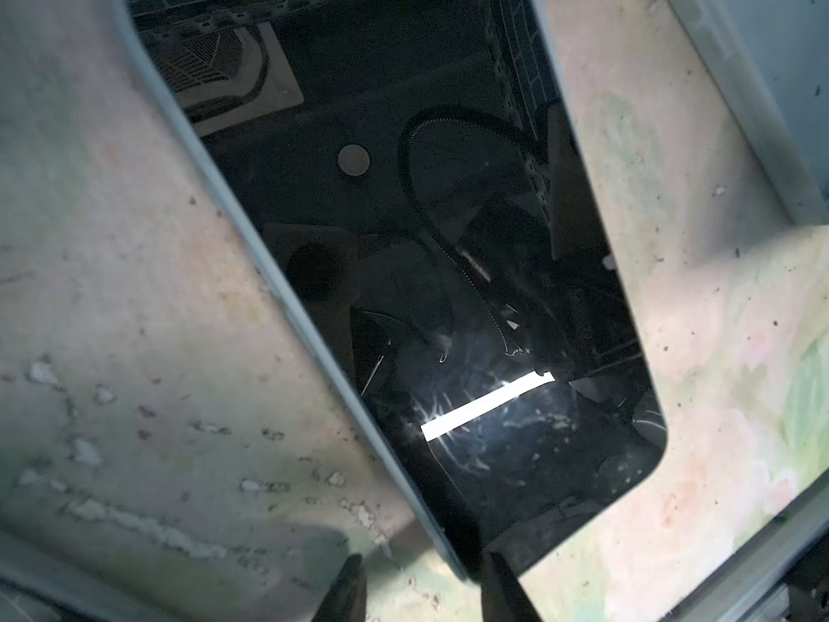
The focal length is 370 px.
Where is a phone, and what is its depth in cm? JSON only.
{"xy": [372, 126], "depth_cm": 8.0}
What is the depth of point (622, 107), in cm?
10.3
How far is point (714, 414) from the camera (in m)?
0.144
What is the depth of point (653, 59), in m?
0.104
